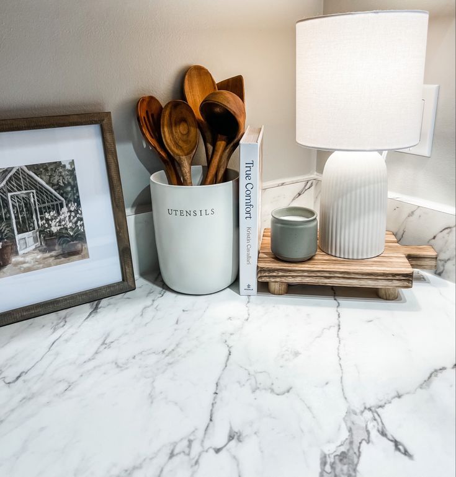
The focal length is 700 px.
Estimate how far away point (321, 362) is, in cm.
100.4
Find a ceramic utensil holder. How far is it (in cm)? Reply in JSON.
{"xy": [197, 232], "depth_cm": 111.4}
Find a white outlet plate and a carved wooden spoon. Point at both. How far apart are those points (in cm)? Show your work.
White outlet plate: at (426, 122), depth ≈ 116.9 cm
Carved wooden spoon: at (195, 98), depth ≈ 118.7 cm
Difference across the image ≈ 38.9 cm
Depth difference = 118.7 - 116.9 = 1.8 cm
Distance = sqrt(difference across the image^2 + depth difference^2) = sqrt(38.9^2 + 1.8^2) = 38.9 cm
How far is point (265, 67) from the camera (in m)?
1.269
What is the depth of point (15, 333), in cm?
107.8
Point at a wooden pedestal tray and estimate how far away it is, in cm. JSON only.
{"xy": [347, 269], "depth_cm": 112.4}
